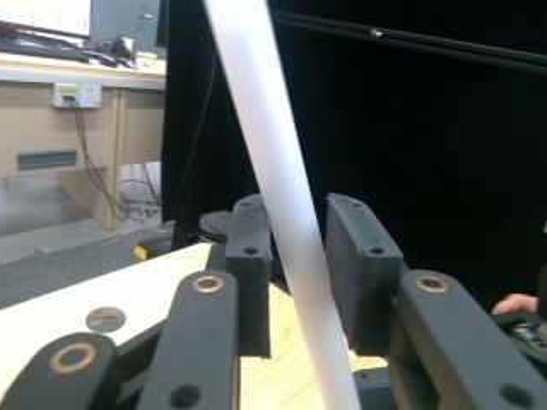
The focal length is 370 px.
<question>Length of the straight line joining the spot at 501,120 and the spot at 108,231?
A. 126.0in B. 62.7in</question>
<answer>B.</answer>
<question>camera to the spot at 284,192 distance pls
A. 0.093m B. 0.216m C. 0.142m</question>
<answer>A.</answer>
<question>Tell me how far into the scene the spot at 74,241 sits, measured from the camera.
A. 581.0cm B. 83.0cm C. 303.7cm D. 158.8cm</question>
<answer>D.</answer>
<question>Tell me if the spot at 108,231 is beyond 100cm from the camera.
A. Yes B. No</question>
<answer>A.</answer>
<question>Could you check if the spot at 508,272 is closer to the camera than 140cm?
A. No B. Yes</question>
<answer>B.</answer>
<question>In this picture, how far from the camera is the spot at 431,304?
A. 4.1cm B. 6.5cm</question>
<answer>B.</answer>
